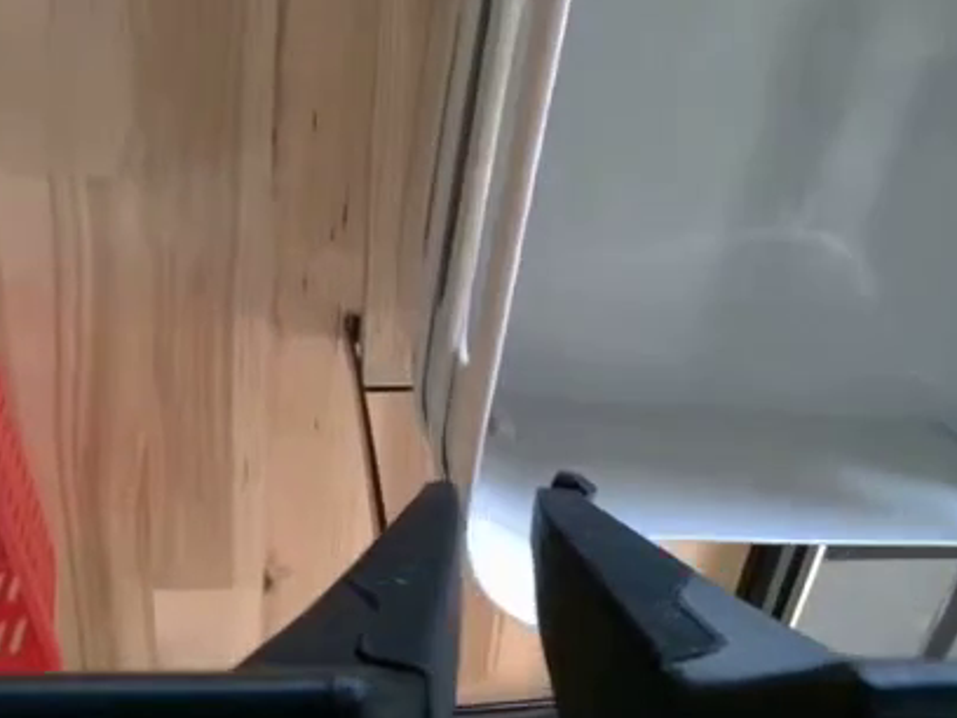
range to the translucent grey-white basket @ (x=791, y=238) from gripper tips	22.9 cm
